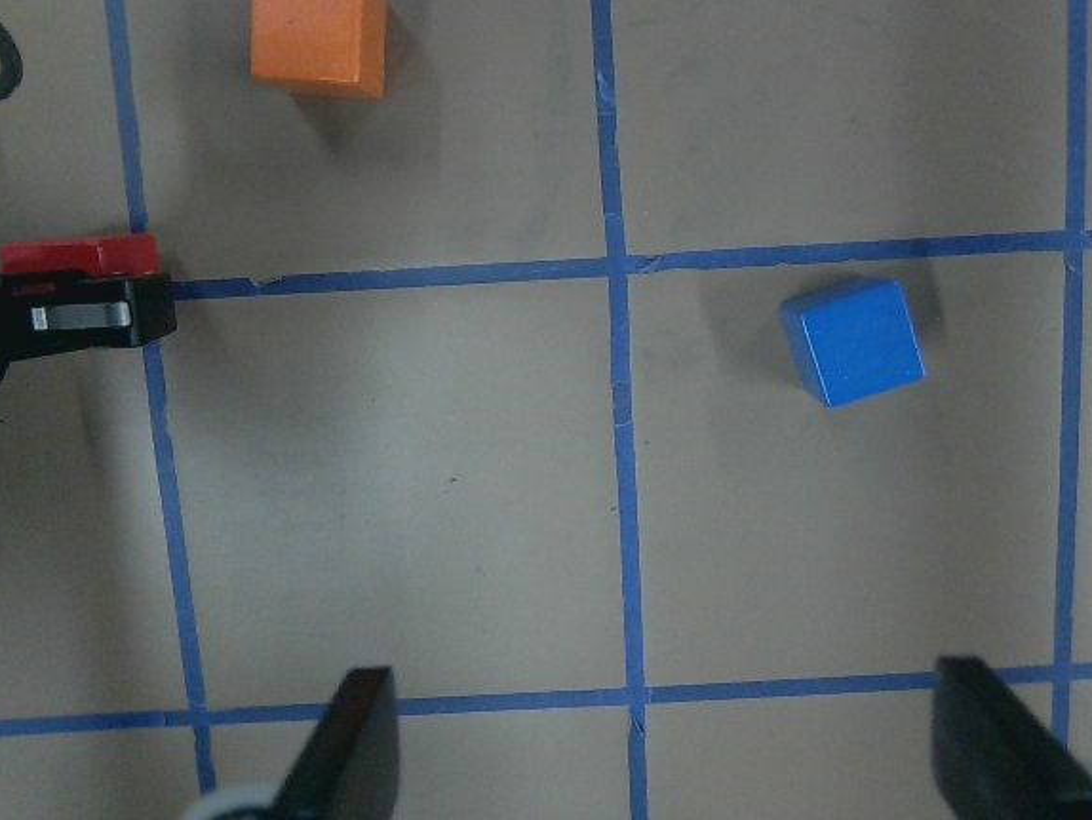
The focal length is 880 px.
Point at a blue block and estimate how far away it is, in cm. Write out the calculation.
Pixel: (849, 330)
Endpoints: (796, 358), (912, 321)
Span in the image = sqrt((912 - 796)^2 + (358 - 321)^2) = 122 px
Physical span: about 5.7 cm
Depth = focal length * physical span / span in the image = 880 * 5.7 / 122 = 41.1 cm
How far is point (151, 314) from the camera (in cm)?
39.0
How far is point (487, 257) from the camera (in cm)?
45.8
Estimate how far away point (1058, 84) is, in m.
0.45
